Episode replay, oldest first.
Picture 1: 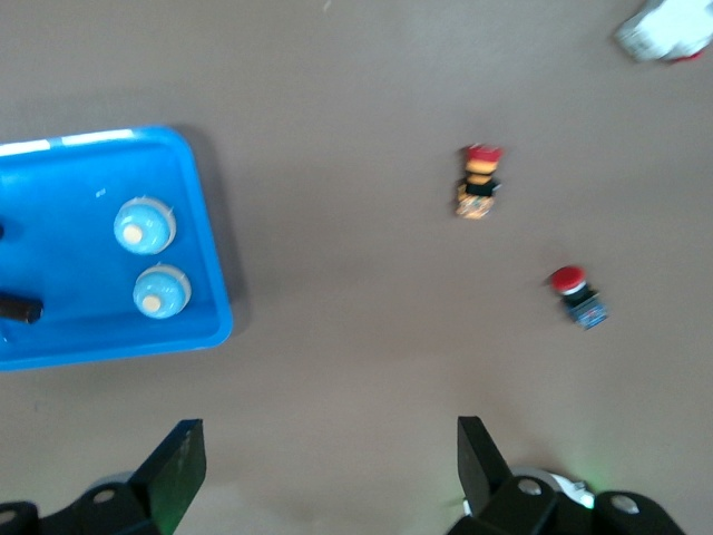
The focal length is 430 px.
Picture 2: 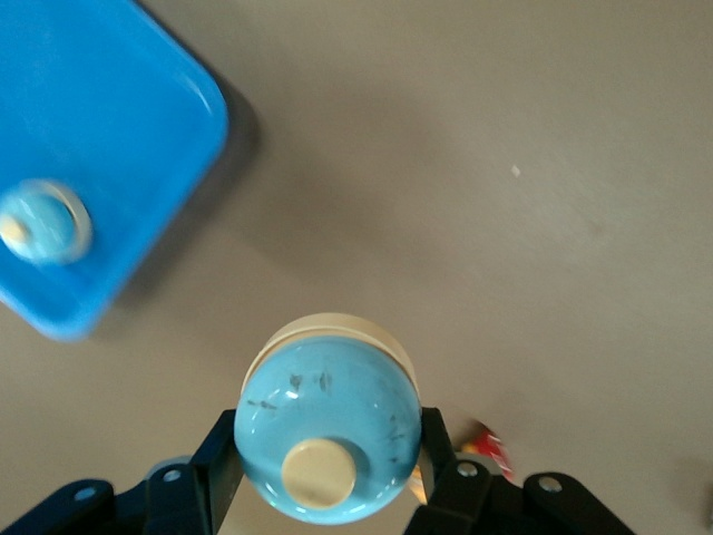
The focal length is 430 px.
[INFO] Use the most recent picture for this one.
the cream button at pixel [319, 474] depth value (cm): 11.1
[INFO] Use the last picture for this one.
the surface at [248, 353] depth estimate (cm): 36.9
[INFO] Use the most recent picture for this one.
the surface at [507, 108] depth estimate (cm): 28.6
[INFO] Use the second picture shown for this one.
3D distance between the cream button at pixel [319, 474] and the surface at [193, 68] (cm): 26.7
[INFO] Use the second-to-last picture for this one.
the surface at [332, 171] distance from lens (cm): 49.0
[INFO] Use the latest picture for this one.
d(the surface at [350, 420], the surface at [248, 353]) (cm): 27.2
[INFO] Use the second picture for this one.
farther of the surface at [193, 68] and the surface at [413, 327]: surface at [413, 327]
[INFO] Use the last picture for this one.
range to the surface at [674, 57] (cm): 26.3
